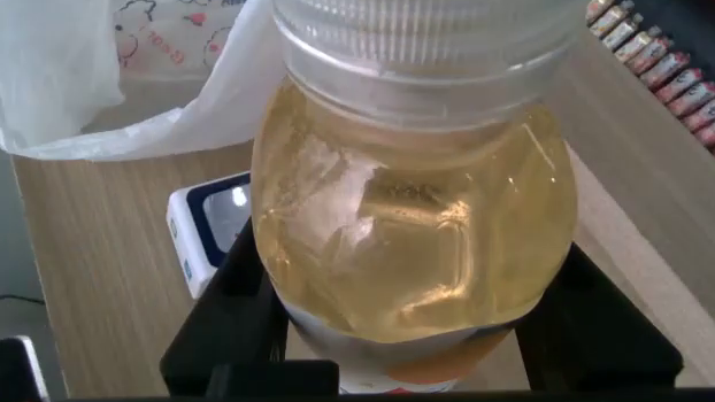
Operator: How far do you reckon the spot at (74, 308) is from the spot at (121, 149)?
Options: 14.3 cm | 5.3 cm | 3.2 cm | 8.7 cm
Robot: 14.3 cm
Operator: So how far away from us is the spot at (207, 196) in this picture?
Options: 35.1 cm | 8.4 cm | 17.2 cm | 4.1 cm
Robot: 35.1 cm
Operator: Relative to the camera, is the spot at (682, 326) nearer than the spot at (74, 308)?
Options: No | Yes
Robot: Yes
Operator: 60 cm — is the spot at (121, 149) closer than that to the camera?
Options: Yes | No
Robot: Yes
Operator: how far is the spot at (682, 326) from the spot at (207, 196) in real life
Options: 37.2 cm | 20.1 cm
Robot: 37.2 cm
Operator: distance from camera to the spot at (87, 290)?
Options: 67.6 cm | 32.6 cm
Robot: 32.6 cm
Operator: What is the distance between the spot at (87, 290) and the spot at (197, 136), measured point to point?
Options: 6.5 cm | 16.9 cm | 4.1 cm | 10.5 cm
Robot: 16.9 cm
